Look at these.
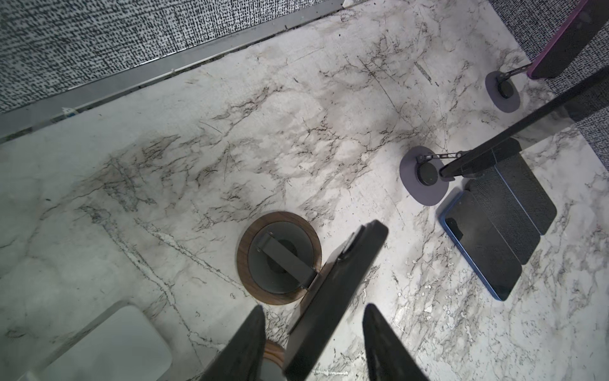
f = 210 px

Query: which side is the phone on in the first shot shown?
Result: right
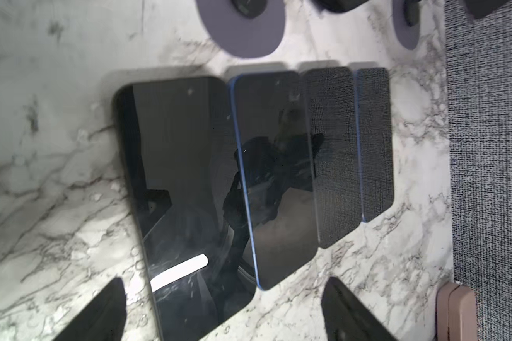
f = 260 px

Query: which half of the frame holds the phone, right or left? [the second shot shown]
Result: left
